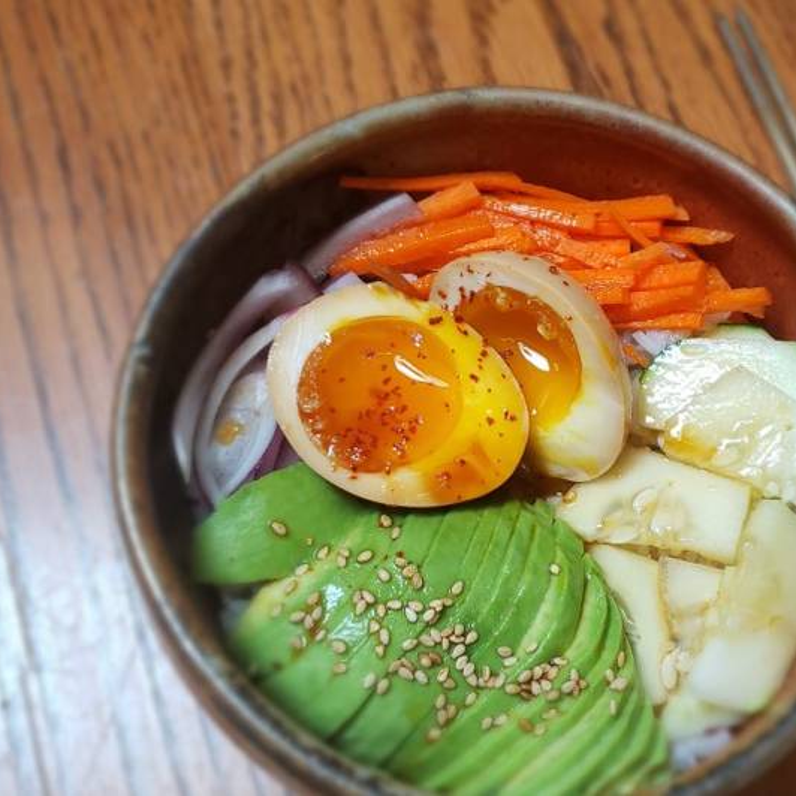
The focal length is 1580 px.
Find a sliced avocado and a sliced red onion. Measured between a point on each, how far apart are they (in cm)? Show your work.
Sliced avocado: pixel (534, 636), depth: about 31.3 cm
Sliced red onion: pixel (226, 340), depth: about 33.4 cm
Gap across the image: about 8.8 cm
Depth gap = 33.4 - 31.3 = 2.1 cm
Distance = sqrt(gap across the image^2 + depth gap^2) = sqrt(8.8^2 + 2.1^2) = 9.0 cm
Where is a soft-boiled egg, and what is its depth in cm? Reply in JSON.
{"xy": [395, 400], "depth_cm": 32.7}
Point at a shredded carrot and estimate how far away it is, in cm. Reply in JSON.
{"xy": [561, 243], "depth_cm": 34.7}
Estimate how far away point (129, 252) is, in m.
0.383
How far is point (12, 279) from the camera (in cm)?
37.8
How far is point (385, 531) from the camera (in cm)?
32.0
